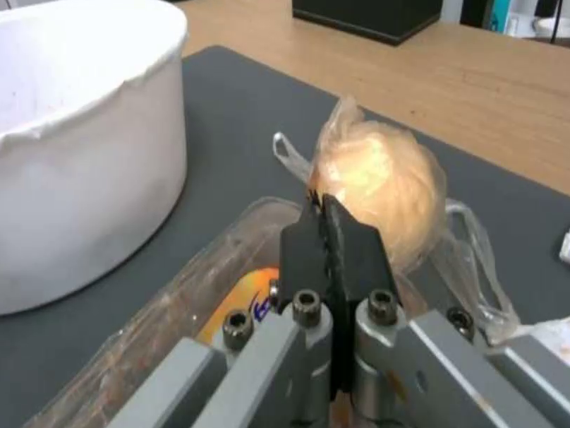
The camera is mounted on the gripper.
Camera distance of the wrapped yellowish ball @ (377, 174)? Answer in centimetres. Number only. 18.6
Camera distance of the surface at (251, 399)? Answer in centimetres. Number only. 6.2
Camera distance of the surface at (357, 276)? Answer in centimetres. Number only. 9.8
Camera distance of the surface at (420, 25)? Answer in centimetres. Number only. 47.0
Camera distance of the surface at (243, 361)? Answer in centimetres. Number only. 7.0
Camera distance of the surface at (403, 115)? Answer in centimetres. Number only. 32.8
